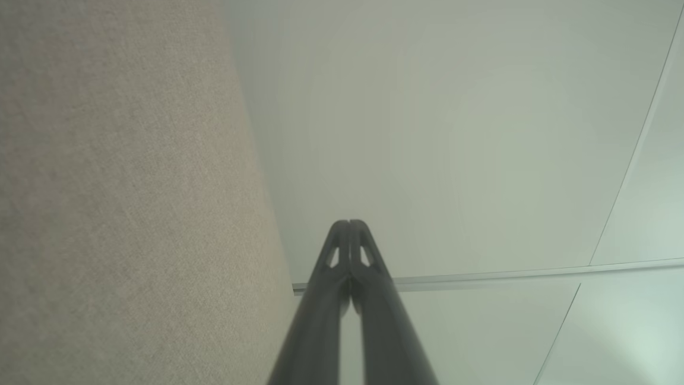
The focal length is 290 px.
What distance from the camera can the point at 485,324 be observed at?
103.3 centimetres

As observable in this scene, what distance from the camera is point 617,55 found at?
0.598m

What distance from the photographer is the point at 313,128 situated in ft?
2.530

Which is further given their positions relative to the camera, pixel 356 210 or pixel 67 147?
pixel 356 210

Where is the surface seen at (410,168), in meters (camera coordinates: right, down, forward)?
(0.191, -0.066, 0.804)

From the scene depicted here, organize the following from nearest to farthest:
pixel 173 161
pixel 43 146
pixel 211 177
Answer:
pixel 43 146 → pixel 173 161 → pixel 211 177

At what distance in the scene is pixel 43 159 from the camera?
13.1 cm

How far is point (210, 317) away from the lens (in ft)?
0.810

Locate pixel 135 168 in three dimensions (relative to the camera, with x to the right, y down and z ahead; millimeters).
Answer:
(-129, -15, 184)

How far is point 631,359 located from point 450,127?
4.264ft

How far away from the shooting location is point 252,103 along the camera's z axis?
740 millimetres

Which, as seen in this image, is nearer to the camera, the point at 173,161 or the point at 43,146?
the point at 43,146

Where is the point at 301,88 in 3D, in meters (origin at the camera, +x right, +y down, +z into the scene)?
(-0.098, -0.256, 0.731)

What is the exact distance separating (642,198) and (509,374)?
88.4cm

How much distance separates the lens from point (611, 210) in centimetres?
77.0

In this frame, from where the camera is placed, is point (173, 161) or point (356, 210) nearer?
point (173, 161)

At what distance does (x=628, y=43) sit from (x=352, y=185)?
708mm

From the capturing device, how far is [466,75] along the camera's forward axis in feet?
2.236

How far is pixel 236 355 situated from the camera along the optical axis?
11.25 inches

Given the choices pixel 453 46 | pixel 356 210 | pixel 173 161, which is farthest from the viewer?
pixel 356 210

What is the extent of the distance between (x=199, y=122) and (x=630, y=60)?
866 millimetres

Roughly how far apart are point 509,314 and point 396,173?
0.705 metres

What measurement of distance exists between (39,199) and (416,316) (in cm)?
109.7
